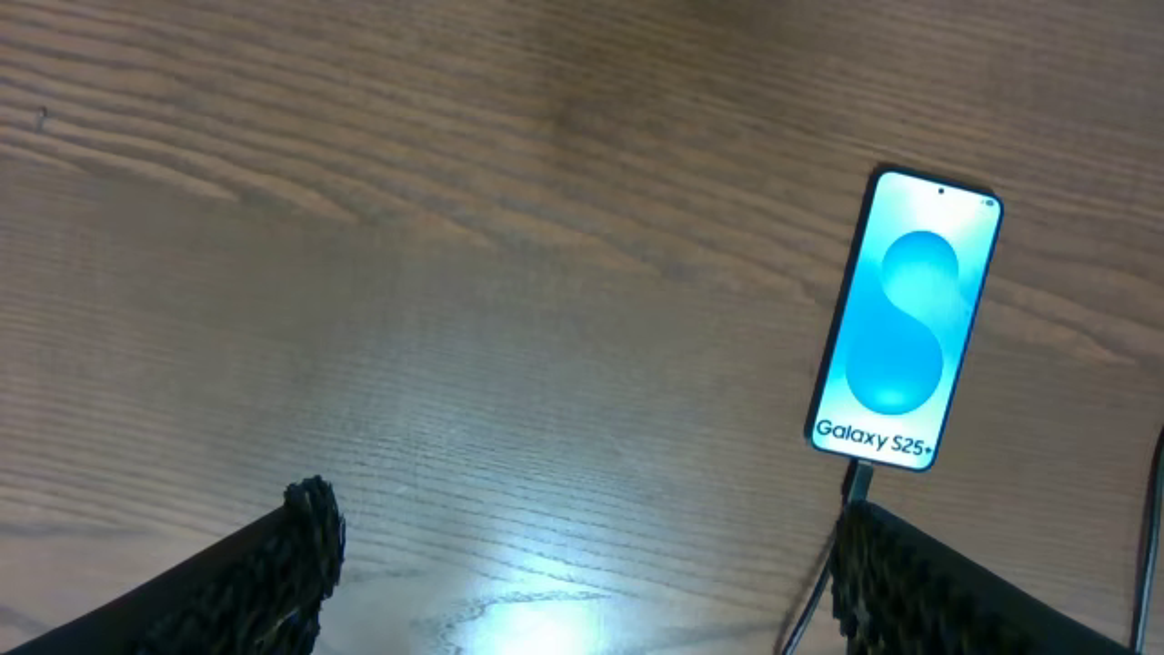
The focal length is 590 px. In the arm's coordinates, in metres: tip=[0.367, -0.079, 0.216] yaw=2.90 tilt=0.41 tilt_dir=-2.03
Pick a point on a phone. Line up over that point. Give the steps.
Phone: pixel (932, 217)
Going straight down, the gripper lands at: (545, 367)
Error right in the picture: about 0.206 m
Error up in the picture: about 0.084 m
Picture right, in the arm's axes = (cos(yaw), sin(yaw)) = (cos(2.90), sin(2.90)) = (-0.971, 0.239)
Picture up, in the arm's axes = (-sin(yaw), cos(yaw)) = (-0.239, -0.971)
Move = error right * picture right + error up * picture up = 0.206 * (-0.971, 0.239) + 0.084 * (-0.239, -0.971) = (-0.220, -0.032) m
Goal = tip + move = (0.367, -0.079) + (-0.220, -0.032) = (0.147, -0.111) m
Distance to move = sqrt((-0.220)^2 + (-0.032)^2) = 0.222 m
Lined up before moving (within 0.02 m)? 0.222 >= 0.02, so no
